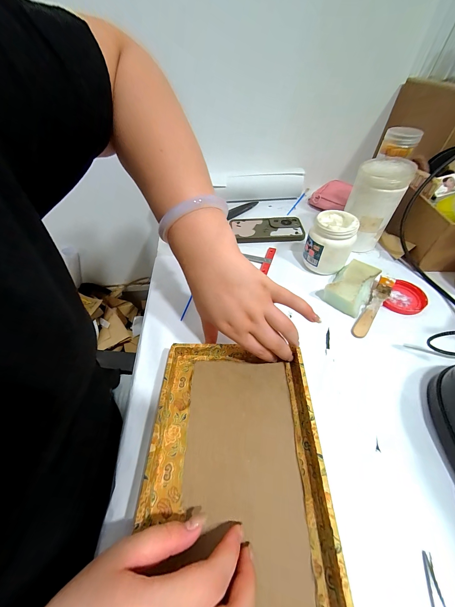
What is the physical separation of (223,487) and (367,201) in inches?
18.56

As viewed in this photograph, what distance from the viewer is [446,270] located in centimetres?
43.3

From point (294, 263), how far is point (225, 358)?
242 mm

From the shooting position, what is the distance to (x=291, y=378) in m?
0.304

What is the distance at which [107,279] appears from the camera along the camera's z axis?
869 millimetres

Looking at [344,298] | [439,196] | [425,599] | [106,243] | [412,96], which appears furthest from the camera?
[106,243]

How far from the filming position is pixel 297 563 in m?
0.199

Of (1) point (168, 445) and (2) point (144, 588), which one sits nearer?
(2) point (144, 588)

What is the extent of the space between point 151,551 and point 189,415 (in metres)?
0.116

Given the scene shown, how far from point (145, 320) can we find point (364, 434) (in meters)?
0.328

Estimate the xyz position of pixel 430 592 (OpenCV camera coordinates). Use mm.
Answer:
(166, 237, 193)

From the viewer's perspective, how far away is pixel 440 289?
40.6cm

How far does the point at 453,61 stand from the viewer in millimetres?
479

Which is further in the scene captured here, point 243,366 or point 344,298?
point 344,298

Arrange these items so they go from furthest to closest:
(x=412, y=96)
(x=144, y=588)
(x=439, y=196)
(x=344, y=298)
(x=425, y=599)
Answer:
(x=412, y=96), (x=439, y=196), (x=344, y=298), (x=425, y=599), (x=144, y=588)

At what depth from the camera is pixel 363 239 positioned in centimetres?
45.5

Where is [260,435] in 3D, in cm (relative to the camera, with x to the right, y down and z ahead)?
(3.7, 14.8, 26.2)

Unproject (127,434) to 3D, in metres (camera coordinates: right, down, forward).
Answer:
(-0.117, 0.152, 0.273)

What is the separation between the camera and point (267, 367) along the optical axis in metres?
0.316

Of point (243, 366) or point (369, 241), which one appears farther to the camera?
point (369, 241)

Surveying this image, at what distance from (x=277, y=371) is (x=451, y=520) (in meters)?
0.201

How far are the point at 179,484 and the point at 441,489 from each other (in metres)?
0.258

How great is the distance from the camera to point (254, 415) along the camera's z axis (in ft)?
0.910
